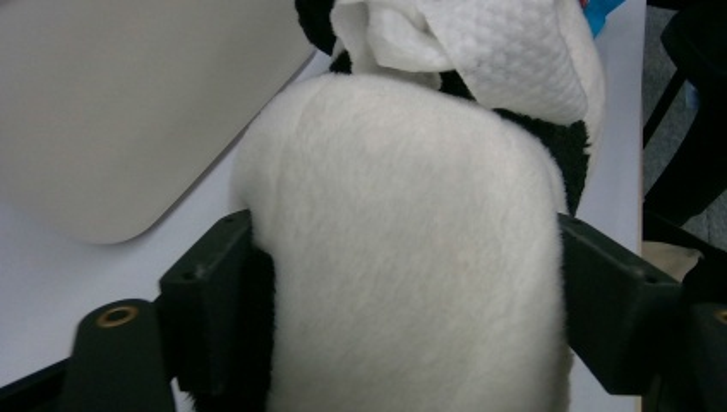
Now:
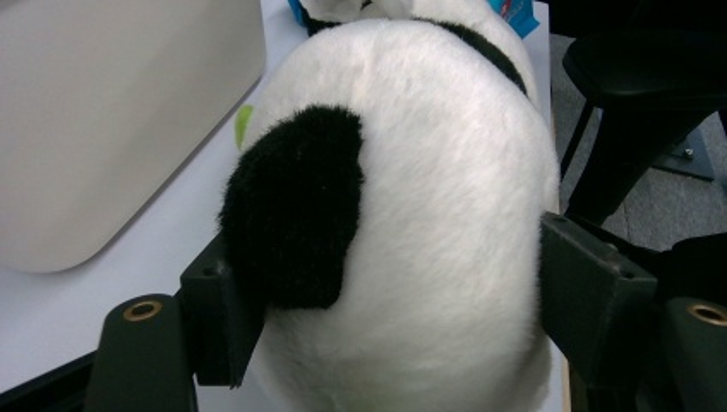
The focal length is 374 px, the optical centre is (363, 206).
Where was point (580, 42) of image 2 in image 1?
[684, 13]
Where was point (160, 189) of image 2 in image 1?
[211, 166]
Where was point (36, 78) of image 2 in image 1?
[91, 50]
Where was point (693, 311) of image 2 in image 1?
on the gripper
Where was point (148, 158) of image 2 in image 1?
[200, 135]
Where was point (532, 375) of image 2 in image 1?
on the gripper
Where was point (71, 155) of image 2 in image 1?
[125, 130]
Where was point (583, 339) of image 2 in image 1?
on the gripper
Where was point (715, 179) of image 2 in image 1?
out of view
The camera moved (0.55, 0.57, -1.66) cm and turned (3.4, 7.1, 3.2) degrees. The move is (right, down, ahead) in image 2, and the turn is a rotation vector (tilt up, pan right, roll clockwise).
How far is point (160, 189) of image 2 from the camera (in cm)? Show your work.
Match in image 1: (211, 166)
Lens distortion: small
With the camera's turn undone = (211, 166) rotated by (-3.4, -7.1, -3.2) degrees = (153, 197)
Parallax in y = 197 - 189 = 8 px, too small to triangulate
Depth ≈ 26.5 cm
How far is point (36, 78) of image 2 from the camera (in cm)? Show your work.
Match in image 1: (91, 50)
Lens distortion: small
With the camera's turn undone = (91, 50) rotated by (-3.4, -7.1, -3.2) degrees = (12, 78)
Parallax in x = 12 - 36 = -24 px
Pixels from centre = 12 - 363 = -351 px
Depth = (focal length · move right - pixels from centre · move ahead) / parallax = (374 · 0.55 - (-351) · (-1.66)) / (-24) = (205.7 - 582.66) / (-24) = -376.96 / (-24) = 15.7 cm
